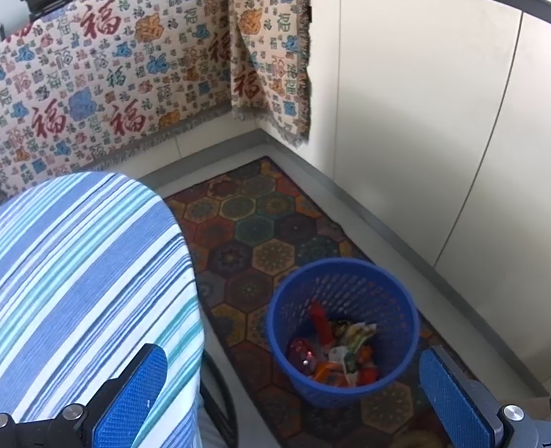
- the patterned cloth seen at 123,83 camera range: 74.6 cm
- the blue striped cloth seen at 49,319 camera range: 25.3 cm
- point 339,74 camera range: 63.5 cm
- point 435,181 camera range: 54.8 cm
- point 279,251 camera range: 88.3 cm
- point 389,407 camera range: 53.2 cm
